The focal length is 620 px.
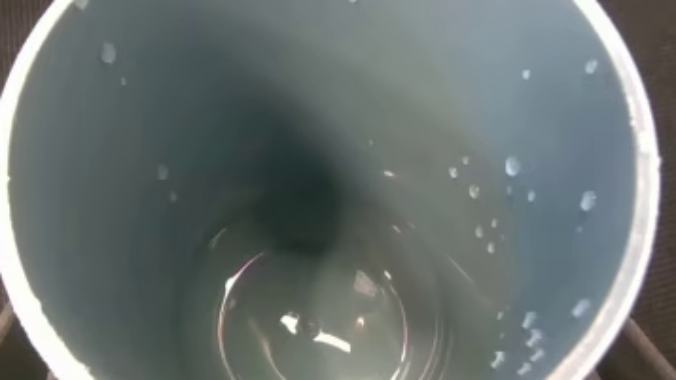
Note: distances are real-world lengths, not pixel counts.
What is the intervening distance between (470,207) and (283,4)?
2.12 inches

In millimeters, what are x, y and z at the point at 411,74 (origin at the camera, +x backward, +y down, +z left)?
(-119, -21, -13)

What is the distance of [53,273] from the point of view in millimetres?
81

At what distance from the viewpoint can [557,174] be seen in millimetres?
99

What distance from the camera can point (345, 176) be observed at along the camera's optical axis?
154 millimetres

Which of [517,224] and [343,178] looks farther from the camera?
[343,178]

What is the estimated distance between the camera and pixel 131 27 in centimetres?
9.6

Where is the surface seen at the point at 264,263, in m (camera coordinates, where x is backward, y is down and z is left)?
(-0.165, 0.020, 0.020)

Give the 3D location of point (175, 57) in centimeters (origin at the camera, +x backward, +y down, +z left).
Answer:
(-10.7, -2.3, 2.9)

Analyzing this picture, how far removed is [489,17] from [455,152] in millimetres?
30

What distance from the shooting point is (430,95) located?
12.0 cm

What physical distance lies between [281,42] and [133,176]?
0.038 metres

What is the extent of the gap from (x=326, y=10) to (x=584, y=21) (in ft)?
0.141

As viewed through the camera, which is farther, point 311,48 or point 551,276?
point 311,48

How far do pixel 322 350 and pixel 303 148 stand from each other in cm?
5.3

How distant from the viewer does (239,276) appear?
163mm

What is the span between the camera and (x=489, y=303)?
0.124m

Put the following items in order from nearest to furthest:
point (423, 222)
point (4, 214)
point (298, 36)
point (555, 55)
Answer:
1. point (4, 214)
2. point (555, 55)
3. point (298, 36)
4. point (423, 222)

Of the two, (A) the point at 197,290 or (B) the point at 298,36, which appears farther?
(A) the point at 197,290

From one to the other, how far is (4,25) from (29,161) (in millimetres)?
133

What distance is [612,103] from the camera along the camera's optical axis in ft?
0.281

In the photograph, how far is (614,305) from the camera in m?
0.074

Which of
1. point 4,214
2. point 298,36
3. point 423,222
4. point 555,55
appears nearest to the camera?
point 4,214
